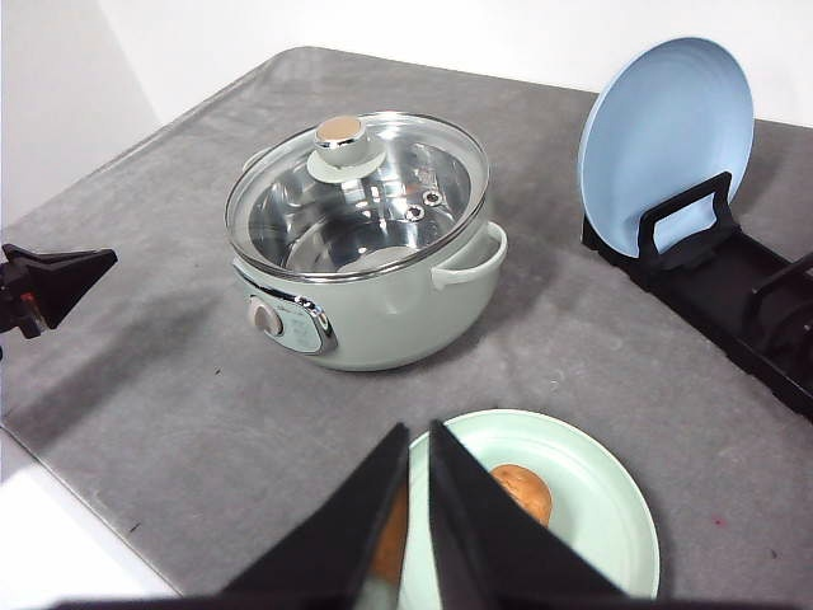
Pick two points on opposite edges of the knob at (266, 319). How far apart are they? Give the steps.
Real size ≈ 3.4 cm
Edges: (249, 307), (283, 331)
Size in pixels = √((283 − 249)² + (331 − 307)²) = 42 px
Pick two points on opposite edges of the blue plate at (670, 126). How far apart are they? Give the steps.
Real size ≈ 19.0 cm
Edges: (581, 191), (747, 87)
Size in pixels = √((747 − 581)² + (191 − 87)²) = 196 px
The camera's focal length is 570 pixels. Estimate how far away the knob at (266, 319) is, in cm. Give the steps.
Depth = focal length × real size ÷ size in pixels = 570 × 3.4 ÷ 42 = 46.1 cm
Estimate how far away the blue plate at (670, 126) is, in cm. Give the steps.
Depth = focal length × real size ÷ size in pixels = 570 × 19.0 ÷ 196 = 55.3 cm
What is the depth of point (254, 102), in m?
0.964
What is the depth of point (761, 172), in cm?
65.3
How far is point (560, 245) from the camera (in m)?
0.622
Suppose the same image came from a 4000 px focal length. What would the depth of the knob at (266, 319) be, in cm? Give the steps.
Depth = focal length × real size ÷ size in pixels = 4000 × 3.4 ÷ 42 = 323.8 cm
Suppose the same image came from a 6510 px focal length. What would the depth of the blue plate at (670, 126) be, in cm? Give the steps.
Depth = focal length × real size ÷ size in pixels = 6510 × 19.0 ÷ 196 = 631.1 cm
